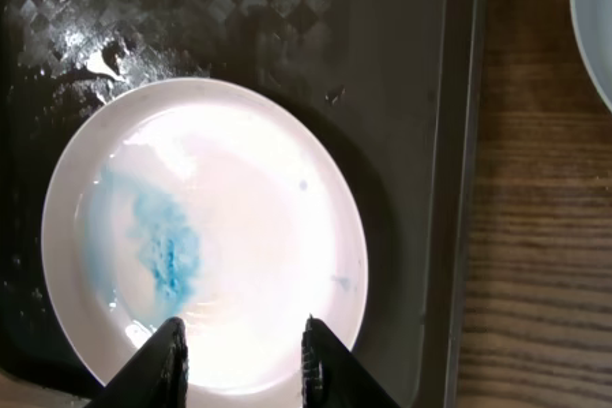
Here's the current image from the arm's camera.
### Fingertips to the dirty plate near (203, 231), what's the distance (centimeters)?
14.9 centimeters.

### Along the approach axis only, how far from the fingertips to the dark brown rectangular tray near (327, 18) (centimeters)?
15.6 centimeters.

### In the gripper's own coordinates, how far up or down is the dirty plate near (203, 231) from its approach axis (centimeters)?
Down 5.7 centimeters.

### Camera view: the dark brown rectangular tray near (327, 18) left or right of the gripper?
Right.

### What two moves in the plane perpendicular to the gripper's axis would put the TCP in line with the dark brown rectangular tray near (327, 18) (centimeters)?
Right 4.0 centimeters, then up 5.1 centimeters.

